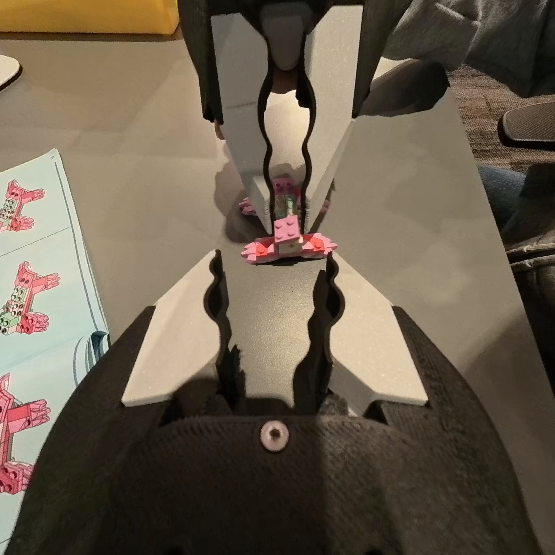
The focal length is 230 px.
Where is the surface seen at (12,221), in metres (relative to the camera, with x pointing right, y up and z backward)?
(-0.221, 0.047, -0.194)

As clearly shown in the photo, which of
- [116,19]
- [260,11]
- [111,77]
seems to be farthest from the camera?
[116,19]

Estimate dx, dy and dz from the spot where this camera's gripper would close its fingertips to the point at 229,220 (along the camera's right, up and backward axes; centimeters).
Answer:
(-4.0, 3.1, -3.7)

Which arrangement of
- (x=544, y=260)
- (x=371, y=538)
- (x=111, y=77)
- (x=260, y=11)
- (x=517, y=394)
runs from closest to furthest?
1. (x=371, y=538)
2. (x=260, y=11)
3. (x=517, y=394)
4. (x=544, y=260)
5. (x=111, y=77)

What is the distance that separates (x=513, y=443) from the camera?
0.128 m

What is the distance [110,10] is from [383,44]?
1.228ft

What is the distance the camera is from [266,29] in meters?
0.120

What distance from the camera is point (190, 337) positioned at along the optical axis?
0.256ft

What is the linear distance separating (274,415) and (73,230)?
0.686 ft

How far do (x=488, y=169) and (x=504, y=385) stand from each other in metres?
0.321

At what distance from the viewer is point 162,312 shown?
0.088m

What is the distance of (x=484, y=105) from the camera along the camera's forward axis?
1.233 meters

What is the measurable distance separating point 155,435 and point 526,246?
251mm

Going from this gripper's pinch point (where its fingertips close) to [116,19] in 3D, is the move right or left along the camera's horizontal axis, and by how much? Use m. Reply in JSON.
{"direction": "left", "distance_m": 0.199}

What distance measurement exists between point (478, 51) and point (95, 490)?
1.225 feet

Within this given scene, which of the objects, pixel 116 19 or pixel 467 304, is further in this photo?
pixel 116 19

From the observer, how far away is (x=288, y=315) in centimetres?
15.9

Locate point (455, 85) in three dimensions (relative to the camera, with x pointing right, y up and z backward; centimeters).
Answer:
(100.2, 107.5, -130.7)

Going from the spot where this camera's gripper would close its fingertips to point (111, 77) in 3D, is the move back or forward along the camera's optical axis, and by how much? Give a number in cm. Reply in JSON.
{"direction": "forward", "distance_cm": 11.5}

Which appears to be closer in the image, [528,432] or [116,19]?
[528,432]

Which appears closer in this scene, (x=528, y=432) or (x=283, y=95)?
(x=528, y=432)

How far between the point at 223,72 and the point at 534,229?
255 mm

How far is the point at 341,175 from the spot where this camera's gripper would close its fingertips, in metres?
0.106

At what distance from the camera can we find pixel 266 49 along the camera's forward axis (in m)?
0.108

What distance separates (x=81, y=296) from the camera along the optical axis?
166mm

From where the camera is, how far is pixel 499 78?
0.237 metres

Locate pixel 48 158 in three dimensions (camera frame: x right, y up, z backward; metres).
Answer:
(-0.217, 0.112, -0.220)
